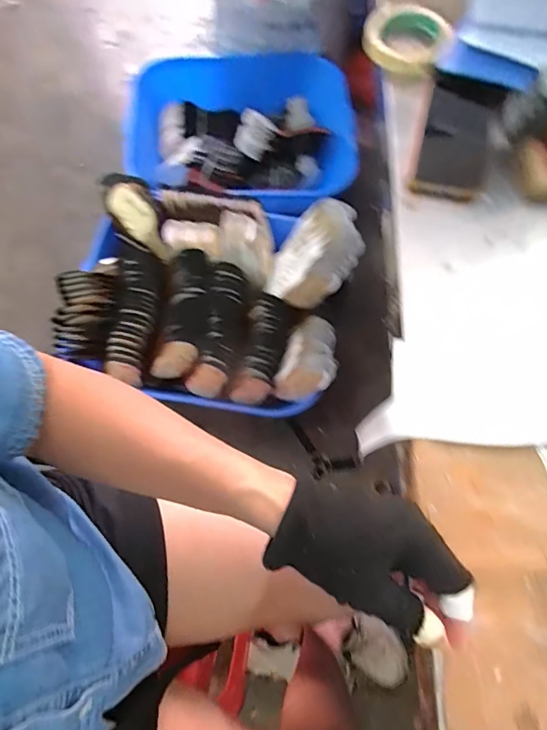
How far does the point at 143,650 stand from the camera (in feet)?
1.193

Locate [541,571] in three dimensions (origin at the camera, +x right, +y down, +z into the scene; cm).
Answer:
(19.8, 15.4, 31.8)

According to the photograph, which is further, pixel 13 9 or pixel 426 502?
pixel 13 9

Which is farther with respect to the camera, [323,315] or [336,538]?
[323,315]

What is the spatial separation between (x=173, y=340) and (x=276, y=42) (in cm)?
94.3

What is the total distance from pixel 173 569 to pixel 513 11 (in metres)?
0.684

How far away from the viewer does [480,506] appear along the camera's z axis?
13.16 inches

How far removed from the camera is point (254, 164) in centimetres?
135.9

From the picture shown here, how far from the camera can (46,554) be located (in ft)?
0.771

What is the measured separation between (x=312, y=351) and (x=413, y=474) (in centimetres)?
59.7

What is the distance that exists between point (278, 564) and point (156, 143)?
1425 mm

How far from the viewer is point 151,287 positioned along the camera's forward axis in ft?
3.223

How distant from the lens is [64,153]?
1417mm

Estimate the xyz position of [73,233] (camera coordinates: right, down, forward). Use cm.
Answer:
(-60.7, -38.9, 138.4)

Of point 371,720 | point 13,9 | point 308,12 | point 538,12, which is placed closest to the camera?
point 538,12

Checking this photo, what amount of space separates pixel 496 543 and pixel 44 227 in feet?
4.908

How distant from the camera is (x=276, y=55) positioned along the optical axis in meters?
1.329

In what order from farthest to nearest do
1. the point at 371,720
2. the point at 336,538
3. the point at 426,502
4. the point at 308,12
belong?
the point at 308,12 → the point at 371,720 → the point at 426,502 → the point at 336,538

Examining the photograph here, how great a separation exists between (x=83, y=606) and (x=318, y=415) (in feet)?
2.729

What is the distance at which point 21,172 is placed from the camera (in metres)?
1.499

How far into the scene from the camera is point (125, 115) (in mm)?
1450

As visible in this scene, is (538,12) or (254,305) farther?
(254,305)

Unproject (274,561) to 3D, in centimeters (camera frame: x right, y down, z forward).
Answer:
(0.1, 12.3, 26.8)
